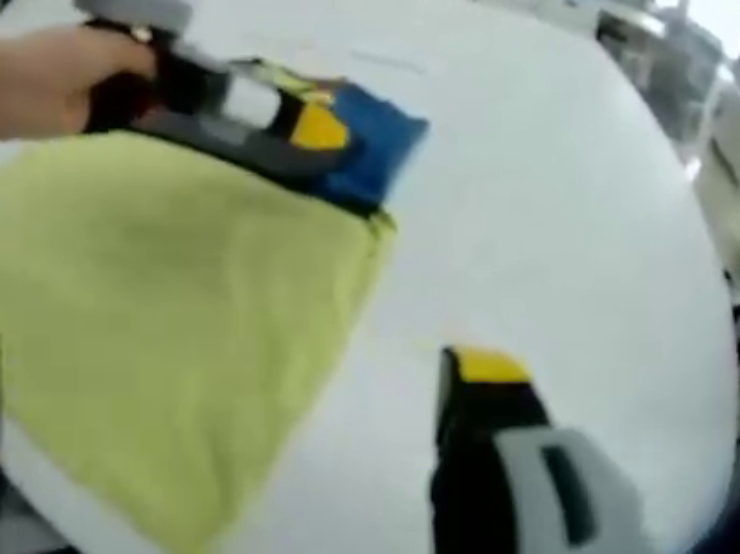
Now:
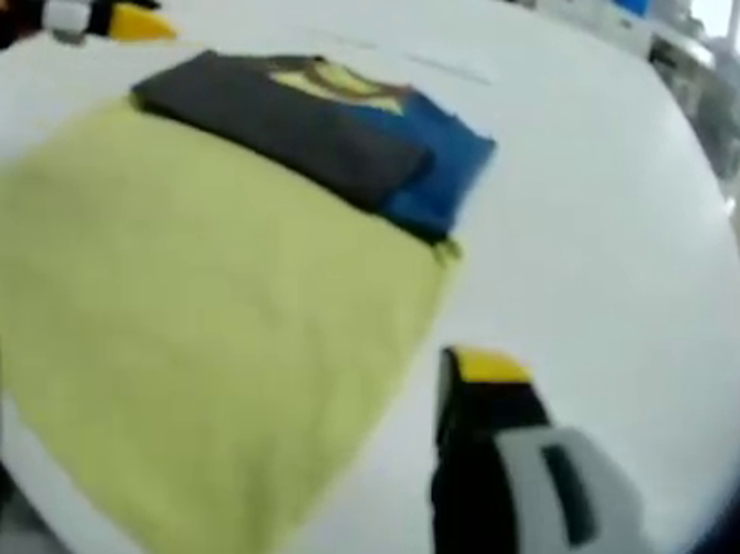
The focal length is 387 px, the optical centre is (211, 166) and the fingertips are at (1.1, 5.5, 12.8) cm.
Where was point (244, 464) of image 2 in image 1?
[207, 431]
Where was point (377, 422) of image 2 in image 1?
[327, 382]
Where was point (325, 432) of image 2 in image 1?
[280, 395]
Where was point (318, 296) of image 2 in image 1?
[262, 273]
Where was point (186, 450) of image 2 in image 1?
[155, 423]
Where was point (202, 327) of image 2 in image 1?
[162, 311]
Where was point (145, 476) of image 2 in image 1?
[121, 450]
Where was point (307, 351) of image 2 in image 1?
[257, 324]
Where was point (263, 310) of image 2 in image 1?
[217, 292]
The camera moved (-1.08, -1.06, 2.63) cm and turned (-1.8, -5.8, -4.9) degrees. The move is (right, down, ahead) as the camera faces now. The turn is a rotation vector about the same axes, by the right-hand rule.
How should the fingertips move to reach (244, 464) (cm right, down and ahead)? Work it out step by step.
Match in image 1: (207, 431)
Lens distortion: too large to triangulate
Depth ≈ 13.7 cm
Right of the camera ≈ 1.5 cm
Down from the camera ≈ 13.5 cm
From the fingertips = (right, down, depth) − fingertips = (1.5, 13.5, 13.7) − (1.1, 5.5, 12.8) = (0.4, 8.0, 0.9) cm
Between the fingers? no
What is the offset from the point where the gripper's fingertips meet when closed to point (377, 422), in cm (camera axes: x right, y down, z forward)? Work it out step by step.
Match in image 1: (327, 382)
Lens distortion: too large to triangulate
Depth ≈ 14.2 cm
Right of the camera ≈ 7.9 cm
Down from the camera ≈ 12.2 cm
From the fingertips = (right, down, depth) − fingertips = (7.9, 12.2, 14.2) − (1.1, 5.5, 12.8) = (6.8, 6.7, 1.4) cm
Between the fingers? no
